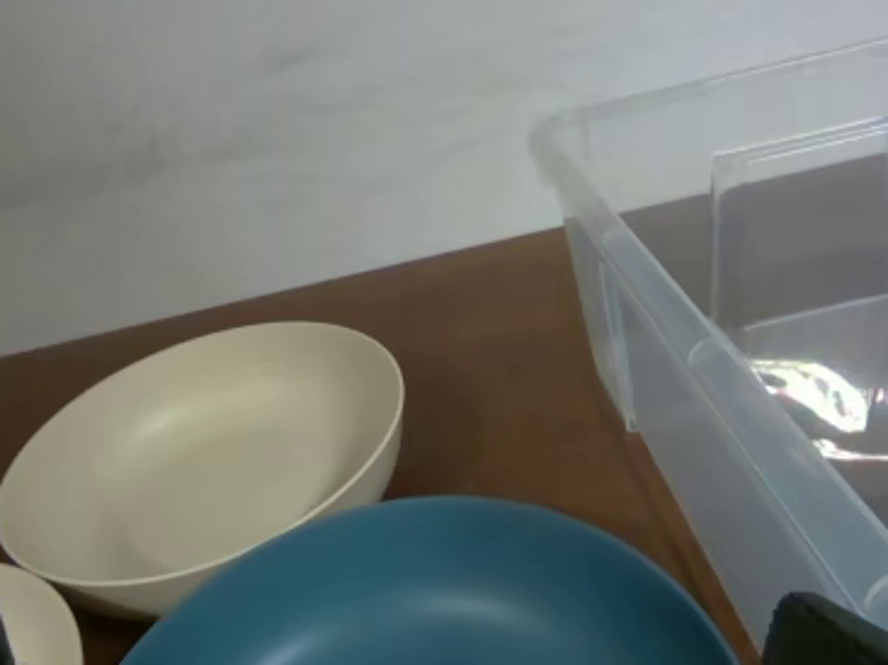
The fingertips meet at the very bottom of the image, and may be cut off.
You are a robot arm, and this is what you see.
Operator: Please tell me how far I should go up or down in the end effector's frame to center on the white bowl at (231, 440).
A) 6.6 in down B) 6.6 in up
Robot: A)
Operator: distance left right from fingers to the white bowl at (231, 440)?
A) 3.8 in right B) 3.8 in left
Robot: B)
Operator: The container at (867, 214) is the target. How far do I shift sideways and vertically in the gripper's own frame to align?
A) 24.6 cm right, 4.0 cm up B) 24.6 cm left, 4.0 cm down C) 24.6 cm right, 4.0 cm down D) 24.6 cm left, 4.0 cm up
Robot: C)
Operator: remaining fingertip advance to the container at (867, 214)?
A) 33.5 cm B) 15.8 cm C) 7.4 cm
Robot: A)
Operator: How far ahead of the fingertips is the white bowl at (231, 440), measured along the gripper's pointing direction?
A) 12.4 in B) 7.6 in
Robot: A)
